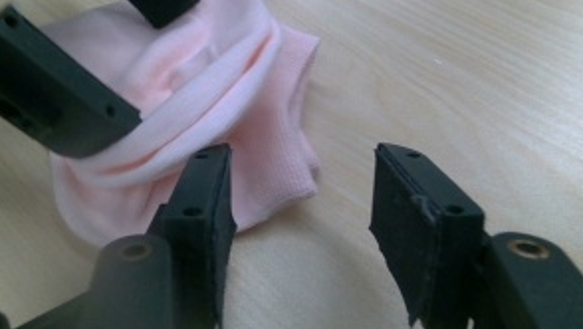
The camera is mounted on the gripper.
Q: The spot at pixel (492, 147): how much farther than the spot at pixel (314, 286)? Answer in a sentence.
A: Depth difference is 35 millimetres.
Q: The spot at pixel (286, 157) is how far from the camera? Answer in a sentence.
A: It's 117 millimetres away.
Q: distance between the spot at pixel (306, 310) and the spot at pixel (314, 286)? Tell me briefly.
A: Straight line: 7 millimetres.
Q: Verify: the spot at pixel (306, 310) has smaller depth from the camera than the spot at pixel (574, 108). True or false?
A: True
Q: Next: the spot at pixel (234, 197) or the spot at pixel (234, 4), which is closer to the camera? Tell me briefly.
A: Looks like the spot at pixel (234, 197).
